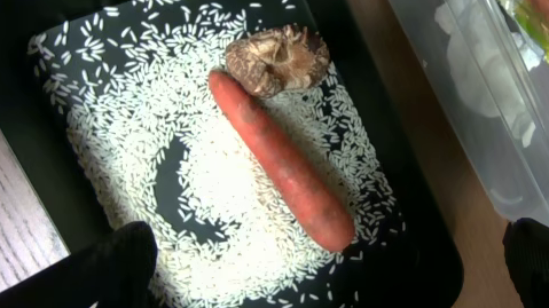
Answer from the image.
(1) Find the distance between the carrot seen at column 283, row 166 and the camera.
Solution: 222 mm
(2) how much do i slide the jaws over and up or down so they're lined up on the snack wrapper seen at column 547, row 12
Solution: 139 mm to the right; 24 mm up
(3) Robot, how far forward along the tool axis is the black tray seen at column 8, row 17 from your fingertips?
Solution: 118 mm
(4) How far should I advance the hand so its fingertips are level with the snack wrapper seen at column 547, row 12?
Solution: 170 mm
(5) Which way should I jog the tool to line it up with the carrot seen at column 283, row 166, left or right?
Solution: left
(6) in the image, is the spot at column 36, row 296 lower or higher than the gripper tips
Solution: lower
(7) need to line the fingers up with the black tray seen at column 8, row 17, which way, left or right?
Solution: left
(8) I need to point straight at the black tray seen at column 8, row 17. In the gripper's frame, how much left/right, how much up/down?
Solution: 164 mm to the left; 32 mm up
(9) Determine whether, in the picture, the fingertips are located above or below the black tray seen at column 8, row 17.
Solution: below
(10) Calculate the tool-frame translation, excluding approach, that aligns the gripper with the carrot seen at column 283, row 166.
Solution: 28 mm to the left; 56 mm down
